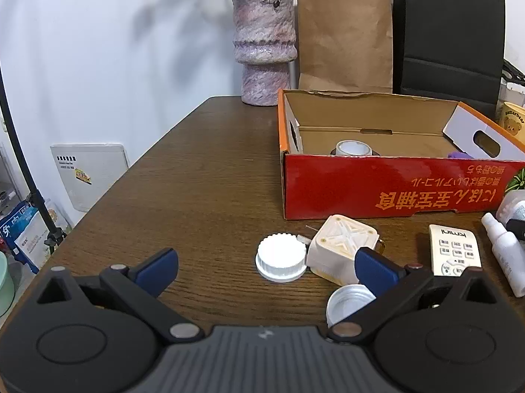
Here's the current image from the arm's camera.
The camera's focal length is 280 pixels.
Weighing the red cardboard box against the remote for camera distance, the nearer is the remote.
From the lens, the white jar lid at (282, 254) is about 206 mm away.
The white jar lid at (282, 254) is roughly 37 mm across.
